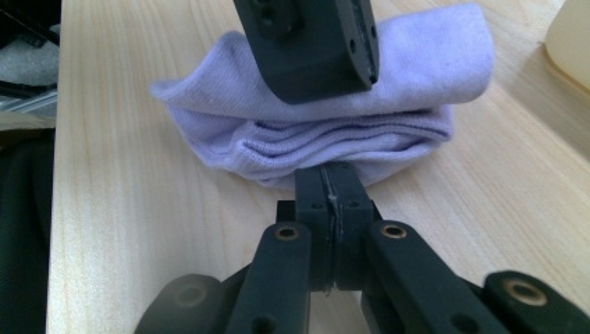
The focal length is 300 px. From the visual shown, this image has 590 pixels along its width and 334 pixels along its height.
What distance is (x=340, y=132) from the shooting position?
0.089 meters

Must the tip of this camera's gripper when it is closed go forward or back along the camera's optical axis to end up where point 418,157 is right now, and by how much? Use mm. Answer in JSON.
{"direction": "back", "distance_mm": 19}

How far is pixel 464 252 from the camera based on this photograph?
0.332 feet

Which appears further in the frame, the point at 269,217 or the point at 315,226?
the point at 269,217

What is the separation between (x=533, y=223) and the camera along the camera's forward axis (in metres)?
0.103

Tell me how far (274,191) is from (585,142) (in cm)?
12.2

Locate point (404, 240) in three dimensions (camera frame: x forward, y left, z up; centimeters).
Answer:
(5.5, -2.0, -1.3)

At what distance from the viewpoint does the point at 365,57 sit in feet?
0.220

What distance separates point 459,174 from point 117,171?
140 millimetres

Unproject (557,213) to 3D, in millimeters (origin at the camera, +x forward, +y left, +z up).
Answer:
(104, -91, -16)

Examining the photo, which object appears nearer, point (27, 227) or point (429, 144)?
point (429, 144)

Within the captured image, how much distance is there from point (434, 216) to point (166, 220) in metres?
0.100

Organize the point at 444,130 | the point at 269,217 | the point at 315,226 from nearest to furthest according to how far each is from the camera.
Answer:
the point at 315,226, the point at 444,130, the point at 269,217

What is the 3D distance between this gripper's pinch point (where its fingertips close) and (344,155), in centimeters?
2.5

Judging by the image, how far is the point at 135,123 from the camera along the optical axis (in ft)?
0.467

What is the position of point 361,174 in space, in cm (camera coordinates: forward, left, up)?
(9.6, -2.1, -0.3)

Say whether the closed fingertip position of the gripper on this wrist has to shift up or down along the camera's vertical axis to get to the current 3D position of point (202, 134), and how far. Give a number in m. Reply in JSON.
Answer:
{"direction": "up", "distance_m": 0.018}

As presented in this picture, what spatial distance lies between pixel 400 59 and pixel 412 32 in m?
0.011

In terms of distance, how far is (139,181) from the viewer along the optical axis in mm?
126

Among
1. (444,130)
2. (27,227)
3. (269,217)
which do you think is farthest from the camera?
(27,227)

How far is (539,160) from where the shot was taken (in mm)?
115

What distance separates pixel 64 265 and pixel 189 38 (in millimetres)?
128

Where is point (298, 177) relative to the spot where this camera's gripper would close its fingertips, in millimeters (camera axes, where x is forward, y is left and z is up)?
(-31, 8, 4)

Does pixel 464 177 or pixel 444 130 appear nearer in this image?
pixel 444 130

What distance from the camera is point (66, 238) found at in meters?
0.116

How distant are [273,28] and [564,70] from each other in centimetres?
14.2

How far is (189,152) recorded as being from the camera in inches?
5.17
